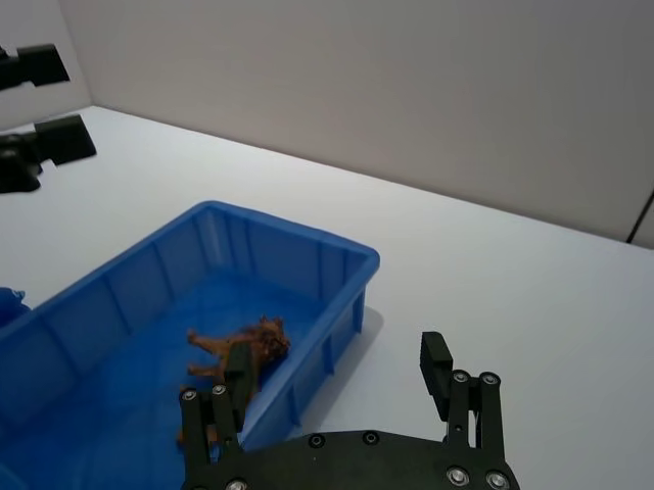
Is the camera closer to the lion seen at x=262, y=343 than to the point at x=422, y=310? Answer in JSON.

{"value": true}

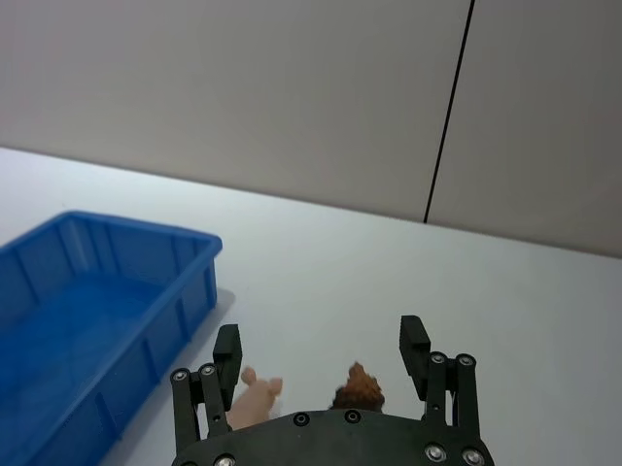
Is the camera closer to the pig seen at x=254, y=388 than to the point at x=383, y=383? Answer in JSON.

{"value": true}

